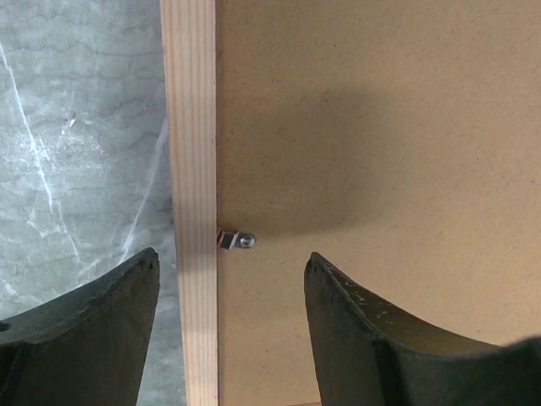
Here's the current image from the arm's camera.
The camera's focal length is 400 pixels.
**Question:** State the distance between the gripper fingertips and the small metal clip seen at x=233, y=240. Reply in plain English.
**Answer:** 1.8 cm away.

